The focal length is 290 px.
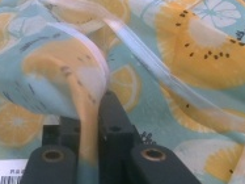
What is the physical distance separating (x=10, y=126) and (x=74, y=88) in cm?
17.5

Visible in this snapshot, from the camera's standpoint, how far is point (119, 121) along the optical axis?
3.37 inches

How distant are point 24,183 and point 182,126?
0.544 feet

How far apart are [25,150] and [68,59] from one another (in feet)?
0.511

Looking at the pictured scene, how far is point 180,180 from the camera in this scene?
6.4cm

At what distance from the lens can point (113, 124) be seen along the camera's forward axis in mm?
84

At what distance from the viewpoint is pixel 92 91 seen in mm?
98

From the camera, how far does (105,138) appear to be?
8.0cm

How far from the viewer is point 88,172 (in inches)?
3.30

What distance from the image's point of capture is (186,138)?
0.212 metres

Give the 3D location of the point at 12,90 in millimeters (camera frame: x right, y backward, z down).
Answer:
(-49, -122, -1)

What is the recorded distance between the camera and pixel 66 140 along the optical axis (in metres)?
0.080

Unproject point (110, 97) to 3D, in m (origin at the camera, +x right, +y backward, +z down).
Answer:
(-0.005, -0.105, 0.002)

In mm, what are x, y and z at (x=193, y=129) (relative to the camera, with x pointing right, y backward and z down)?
(48, -214, 26)

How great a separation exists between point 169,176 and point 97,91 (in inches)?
1.73

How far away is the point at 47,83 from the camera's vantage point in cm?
10.2
